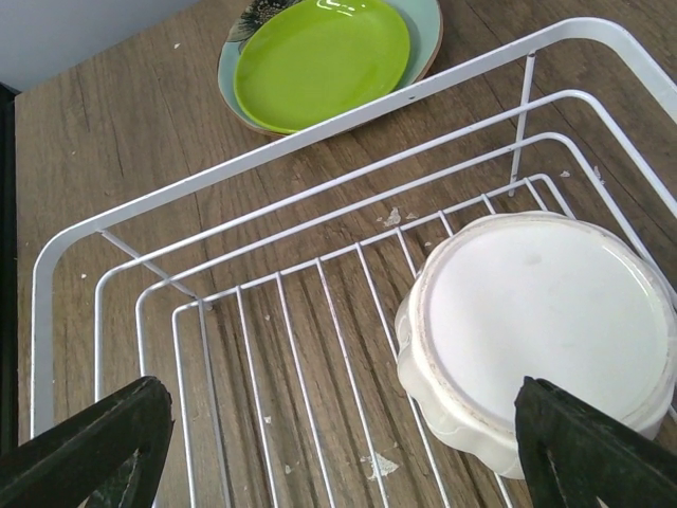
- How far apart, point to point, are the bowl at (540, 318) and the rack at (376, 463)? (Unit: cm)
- 12.3 cm.
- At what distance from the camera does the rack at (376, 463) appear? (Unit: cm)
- 23.5 cm.
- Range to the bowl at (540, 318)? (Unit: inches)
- 7.6 in.
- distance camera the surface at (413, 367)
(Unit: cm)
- 20.7 cm.
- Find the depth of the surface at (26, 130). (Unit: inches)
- 17.6 in.
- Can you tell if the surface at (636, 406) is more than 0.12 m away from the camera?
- Yes.
